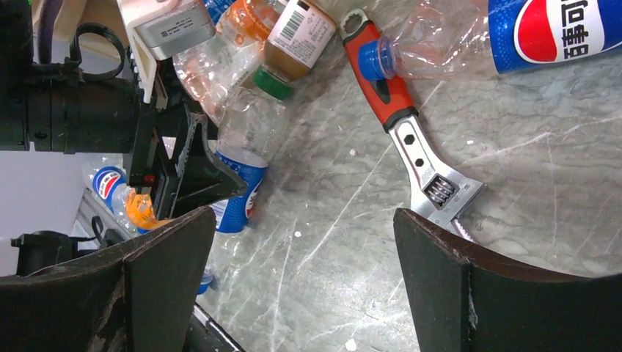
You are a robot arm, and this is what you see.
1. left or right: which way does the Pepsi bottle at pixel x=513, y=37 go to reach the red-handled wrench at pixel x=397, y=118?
left
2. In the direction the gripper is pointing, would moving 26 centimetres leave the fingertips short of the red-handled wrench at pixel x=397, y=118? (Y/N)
N
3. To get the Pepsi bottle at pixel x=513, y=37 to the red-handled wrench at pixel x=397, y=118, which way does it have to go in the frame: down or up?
down
